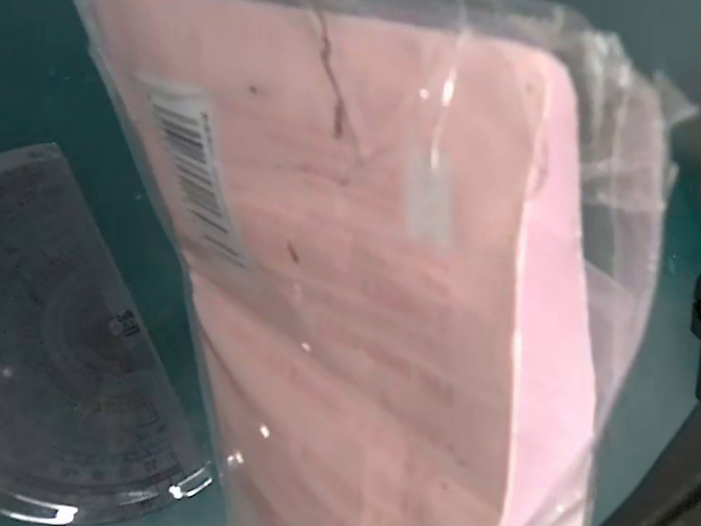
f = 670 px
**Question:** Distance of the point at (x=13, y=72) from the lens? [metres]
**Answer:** 0.214 m

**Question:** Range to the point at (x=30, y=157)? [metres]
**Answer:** 0.212 m

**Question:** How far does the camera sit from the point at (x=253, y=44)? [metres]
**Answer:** 0.088 m

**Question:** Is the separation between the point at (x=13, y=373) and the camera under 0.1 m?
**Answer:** no

